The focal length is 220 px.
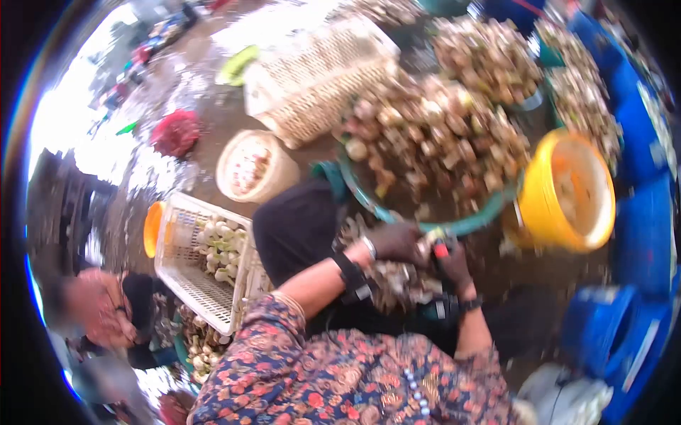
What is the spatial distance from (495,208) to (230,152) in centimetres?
90.1

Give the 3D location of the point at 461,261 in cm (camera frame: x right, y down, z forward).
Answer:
(19.6, 8.9, 38.0)

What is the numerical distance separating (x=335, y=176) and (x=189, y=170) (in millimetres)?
1228

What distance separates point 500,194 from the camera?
550 millimetres

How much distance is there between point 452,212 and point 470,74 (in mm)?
491

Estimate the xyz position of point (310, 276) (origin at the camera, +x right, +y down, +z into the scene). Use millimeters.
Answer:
(-75, 95, 324)

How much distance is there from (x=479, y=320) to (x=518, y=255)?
443 mm

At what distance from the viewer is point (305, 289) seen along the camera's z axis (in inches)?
12.21

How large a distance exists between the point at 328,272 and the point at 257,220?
0.192 meters

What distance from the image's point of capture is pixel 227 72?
0.989m

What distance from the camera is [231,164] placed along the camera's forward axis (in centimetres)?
70.9

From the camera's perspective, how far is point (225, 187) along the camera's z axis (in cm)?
65.1

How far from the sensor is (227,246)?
2.697 ft

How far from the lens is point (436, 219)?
610 millimetres

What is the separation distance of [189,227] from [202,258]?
20.3cm

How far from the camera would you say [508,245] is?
2.033 feet

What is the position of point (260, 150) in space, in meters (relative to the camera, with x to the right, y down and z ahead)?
(-0.405, -0.267, 0.807)

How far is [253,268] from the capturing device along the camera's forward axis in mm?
576
